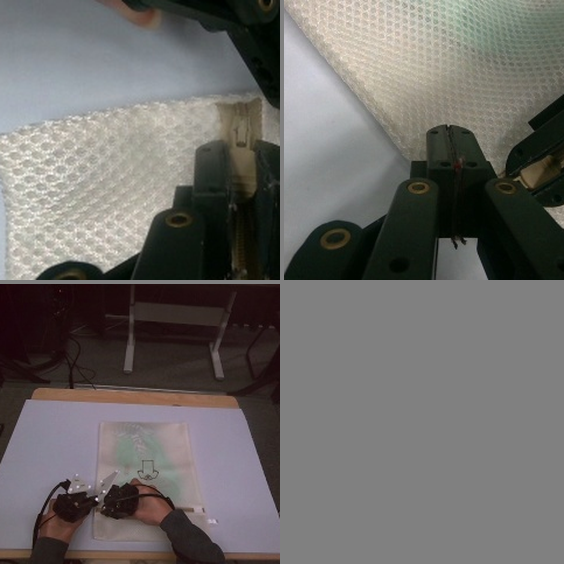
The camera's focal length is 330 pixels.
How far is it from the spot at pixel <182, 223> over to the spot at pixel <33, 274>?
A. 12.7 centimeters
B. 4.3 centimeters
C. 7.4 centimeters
C.

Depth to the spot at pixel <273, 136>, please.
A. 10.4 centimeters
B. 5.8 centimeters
A.

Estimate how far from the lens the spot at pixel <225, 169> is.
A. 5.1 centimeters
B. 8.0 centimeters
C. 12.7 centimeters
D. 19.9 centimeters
B.

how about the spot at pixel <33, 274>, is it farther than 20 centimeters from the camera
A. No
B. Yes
A.

